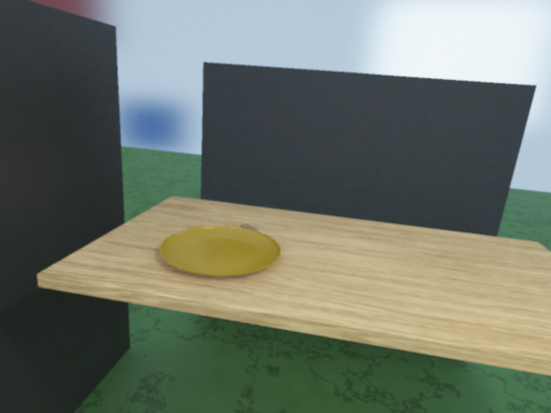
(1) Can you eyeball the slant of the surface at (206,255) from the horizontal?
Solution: Approx. 0 degrees.
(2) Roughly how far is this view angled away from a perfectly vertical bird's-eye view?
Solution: Approx. 73 degrees.
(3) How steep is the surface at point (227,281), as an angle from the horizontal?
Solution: Approx. 0 degrees.
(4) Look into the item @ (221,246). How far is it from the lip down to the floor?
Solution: Approx. 0.7 inches.
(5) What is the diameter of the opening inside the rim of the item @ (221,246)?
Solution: Approx. 10.6 inches.
